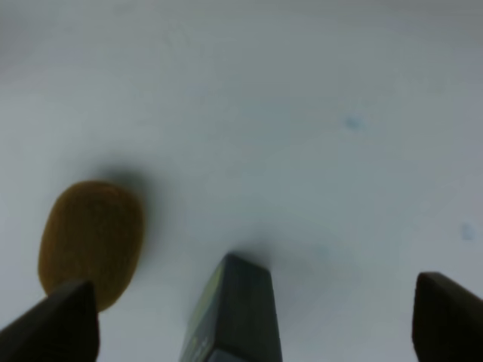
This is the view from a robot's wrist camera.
To reach the brown kiwi, the hand has to go left.
The dark green bottle lies roughly 11 cm from the fingertips.
The approach depth from the fingertips to the brown kiwi is about 11 cm.
